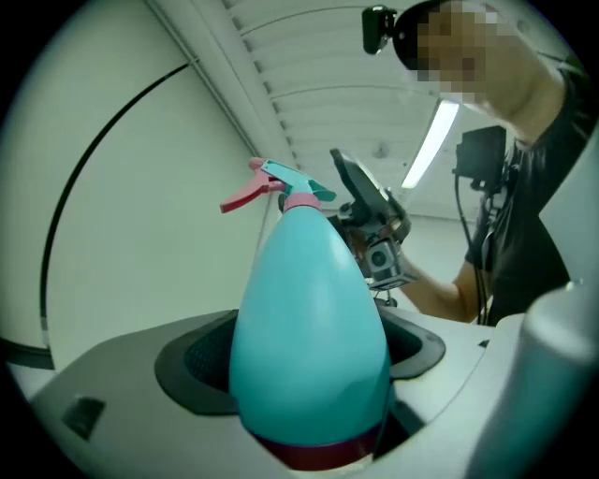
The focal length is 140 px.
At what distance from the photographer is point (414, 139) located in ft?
4.050

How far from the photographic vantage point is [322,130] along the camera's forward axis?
58.50 inches

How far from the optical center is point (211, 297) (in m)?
1.135

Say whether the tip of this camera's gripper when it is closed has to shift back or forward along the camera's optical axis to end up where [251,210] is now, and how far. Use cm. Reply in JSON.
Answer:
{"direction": "forward", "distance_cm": 151.5}

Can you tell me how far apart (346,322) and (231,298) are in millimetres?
1678

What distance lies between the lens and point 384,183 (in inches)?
82.24

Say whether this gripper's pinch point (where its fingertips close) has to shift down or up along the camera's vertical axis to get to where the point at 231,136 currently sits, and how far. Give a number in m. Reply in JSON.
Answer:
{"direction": "up", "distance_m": 1.074}

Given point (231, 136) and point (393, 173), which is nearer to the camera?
point (231, 136)

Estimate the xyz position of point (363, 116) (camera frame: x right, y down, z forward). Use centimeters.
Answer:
(66.4, -134.9, 120.0)

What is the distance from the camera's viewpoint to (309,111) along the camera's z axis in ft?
4.181

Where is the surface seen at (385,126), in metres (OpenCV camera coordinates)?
(0.937, -1.284, 1.234)

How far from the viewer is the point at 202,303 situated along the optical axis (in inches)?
40.61

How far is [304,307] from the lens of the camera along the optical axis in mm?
65

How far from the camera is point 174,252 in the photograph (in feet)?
2.633

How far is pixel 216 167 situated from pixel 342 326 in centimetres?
144.3

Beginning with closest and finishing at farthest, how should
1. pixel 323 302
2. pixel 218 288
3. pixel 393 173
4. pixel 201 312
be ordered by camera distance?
pixel 323 302, pixel 201 312, pixel 218 288, pixel 393 173

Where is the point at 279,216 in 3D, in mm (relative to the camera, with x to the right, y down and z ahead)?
(-328, -302, 1908)

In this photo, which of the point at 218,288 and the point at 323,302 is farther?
the point at 218,288

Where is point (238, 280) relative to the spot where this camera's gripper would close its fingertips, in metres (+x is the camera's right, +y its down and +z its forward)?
(-0.749, 0.423, 1.383)

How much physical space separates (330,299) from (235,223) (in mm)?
1527

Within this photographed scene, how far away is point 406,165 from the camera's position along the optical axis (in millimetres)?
1601

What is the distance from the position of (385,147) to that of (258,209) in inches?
63.48

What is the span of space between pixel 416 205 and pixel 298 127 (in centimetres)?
234.4

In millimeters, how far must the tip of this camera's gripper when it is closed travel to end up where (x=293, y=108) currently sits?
1901

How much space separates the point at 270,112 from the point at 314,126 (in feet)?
1.779

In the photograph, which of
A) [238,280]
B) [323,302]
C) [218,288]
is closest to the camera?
[323,302]

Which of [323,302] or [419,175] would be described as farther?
[419,175]
